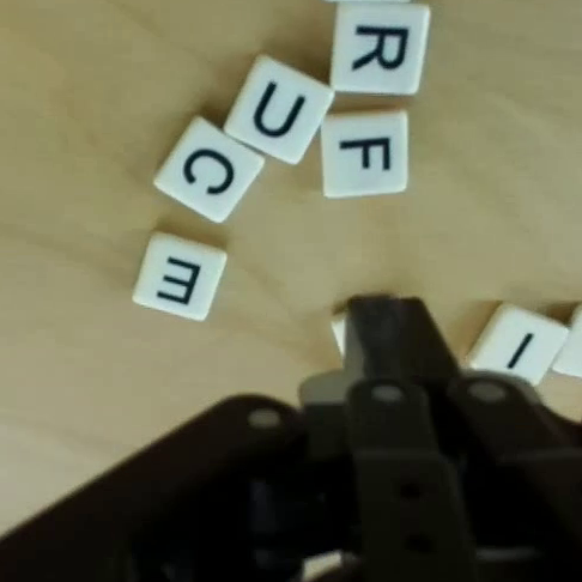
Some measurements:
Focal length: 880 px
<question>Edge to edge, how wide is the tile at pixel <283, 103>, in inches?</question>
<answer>The tile at pixel <283, 103> is roughly 0.7 in across.</answer>
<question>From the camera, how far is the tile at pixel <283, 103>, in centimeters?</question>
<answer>The distance between the lens and the tile at pixel <283, 103> is 18.8 cm.</answer>
